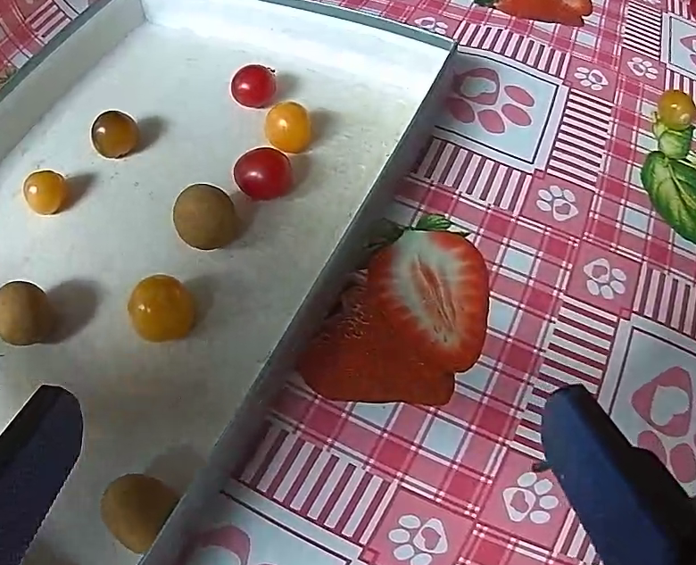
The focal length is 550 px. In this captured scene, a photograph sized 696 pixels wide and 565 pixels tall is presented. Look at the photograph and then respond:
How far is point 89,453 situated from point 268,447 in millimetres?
67

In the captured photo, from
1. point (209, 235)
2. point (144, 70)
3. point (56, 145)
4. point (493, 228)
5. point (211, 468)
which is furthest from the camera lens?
point (144, 70)

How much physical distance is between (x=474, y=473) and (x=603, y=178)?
0.146 m

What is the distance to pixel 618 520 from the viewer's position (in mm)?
77

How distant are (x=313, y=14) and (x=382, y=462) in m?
0.209

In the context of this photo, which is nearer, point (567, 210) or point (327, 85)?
point (567, 210)

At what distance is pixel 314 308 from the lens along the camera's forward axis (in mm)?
181

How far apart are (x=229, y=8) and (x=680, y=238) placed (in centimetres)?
25.8

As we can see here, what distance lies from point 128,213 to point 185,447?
10.8cm

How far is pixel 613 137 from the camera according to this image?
0.244 meters

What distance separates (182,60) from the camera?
27.9 centimetres

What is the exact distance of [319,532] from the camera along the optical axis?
17.1 centimetres

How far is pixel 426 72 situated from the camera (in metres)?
0.246

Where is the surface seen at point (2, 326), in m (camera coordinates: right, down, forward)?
(-0.134, 0.020, 0.183)

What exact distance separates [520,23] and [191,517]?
0.300m

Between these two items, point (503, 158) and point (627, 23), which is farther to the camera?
point (627, 23)

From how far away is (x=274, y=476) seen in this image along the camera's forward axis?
0.180 meters

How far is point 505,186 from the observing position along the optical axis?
0.234m

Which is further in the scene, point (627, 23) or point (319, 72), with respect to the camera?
point (627, 23)

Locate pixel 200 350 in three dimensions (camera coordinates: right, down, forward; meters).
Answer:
(-0.055, 0.026, 0.198)

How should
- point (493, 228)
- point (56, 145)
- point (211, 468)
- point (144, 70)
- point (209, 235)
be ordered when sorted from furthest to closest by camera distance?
point (144, 70) > point (56, 145) > point (493, 228) > point (209, 235) > point (211, 468)

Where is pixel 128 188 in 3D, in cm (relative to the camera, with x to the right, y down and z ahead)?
(-10.1, -4.2, 23.5)

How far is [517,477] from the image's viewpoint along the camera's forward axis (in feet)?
0.578
